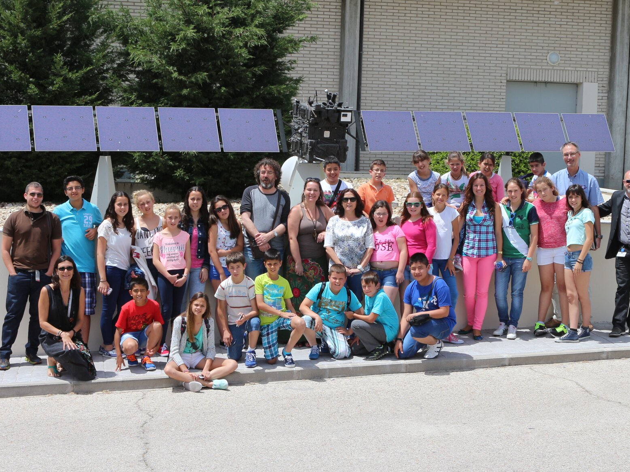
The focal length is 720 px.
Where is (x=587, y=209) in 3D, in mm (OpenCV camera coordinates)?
(3048, -294, 8140)

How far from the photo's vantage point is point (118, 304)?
289 inches

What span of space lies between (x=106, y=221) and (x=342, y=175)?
10017 millimetres

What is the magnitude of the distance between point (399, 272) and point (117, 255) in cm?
290

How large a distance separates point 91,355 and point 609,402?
15.5ft

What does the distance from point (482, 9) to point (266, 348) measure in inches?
597

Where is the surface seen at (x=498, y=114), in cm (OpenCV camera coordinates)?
(289, -192, 1146)

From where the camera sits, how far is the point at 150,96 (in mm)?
14204

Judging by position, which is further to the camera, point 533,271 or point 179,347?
point 533,271

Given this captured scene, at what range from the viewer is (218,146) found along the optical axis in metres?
9.93

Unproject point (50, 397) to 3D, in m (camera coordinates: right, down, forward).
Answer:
(-2.30, 1.41, 6.26)

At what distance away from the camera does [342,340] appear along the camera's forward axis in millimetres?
7310

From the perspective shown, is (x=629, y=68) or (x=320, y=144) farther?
(x=629, y=68)

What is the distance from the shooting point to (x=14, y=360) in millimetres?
7198

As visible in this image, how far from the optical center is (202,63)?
14055 mm

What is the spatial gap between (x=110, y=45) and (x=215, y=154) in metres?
3.18

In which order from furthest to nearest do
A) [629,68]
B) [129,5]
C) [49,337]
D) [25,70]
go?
[629,68]
[129,5]
[25,70]
[49,337]

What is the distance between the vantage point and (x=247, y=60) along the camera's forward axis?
1427 cm

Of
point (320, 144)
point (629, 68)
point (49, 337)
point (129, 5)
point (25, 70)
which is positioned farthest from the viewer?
point (629, 68)

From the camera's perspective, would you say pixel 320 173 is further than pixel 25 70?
No

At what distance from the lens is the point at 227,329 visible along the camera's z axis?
709 cm

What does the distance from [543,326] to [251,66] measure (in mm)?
8553

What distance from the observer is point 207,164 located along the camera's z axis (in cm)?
1388
